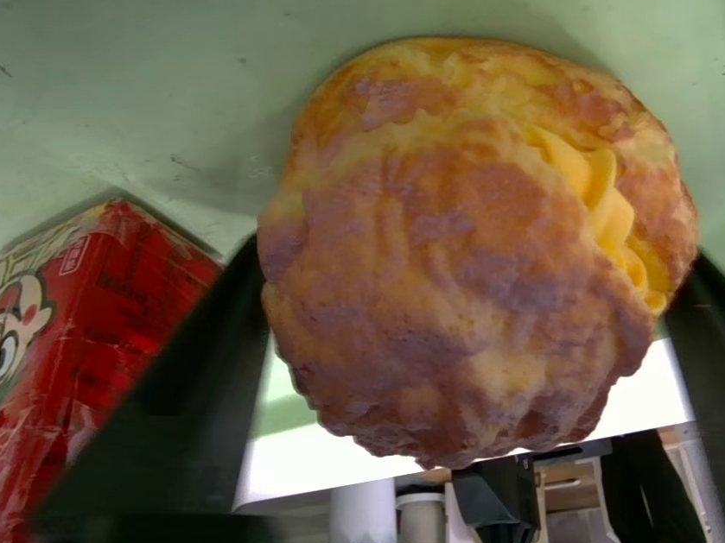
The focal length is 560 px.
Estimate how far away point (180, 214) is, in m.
0.128
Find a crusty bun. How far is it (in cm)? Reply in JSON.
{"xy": [479, 216], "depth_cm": 6.9}
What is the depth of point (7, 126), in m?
0.105
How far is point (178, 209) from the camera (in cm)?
12.7
